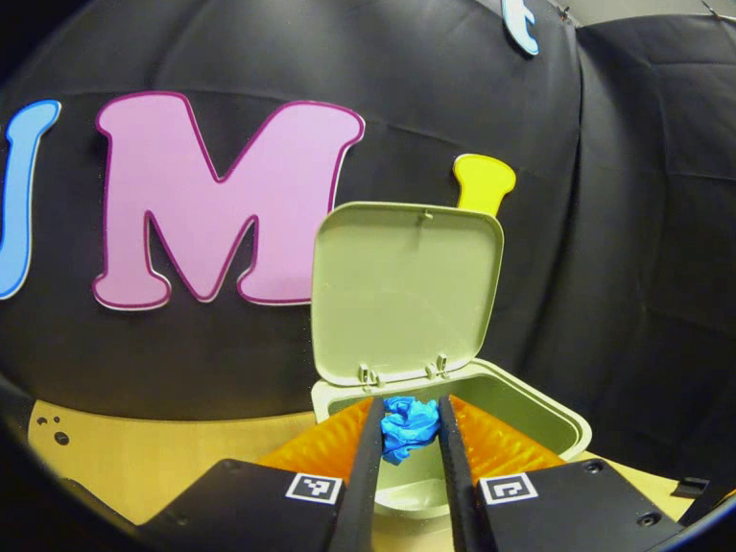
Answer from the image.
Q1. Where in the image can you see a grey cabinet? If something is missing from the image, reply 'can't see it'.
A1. can't see it

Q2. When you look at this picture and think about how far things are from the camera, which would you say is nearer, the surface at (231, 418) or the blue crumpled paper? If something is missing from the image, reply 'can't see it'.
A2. It looks like the blue crumpled paper is nearer.

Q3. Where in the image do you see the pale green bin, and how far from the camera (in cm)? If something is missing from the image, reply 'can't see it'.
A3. (549, 417), 22.7 centimetres

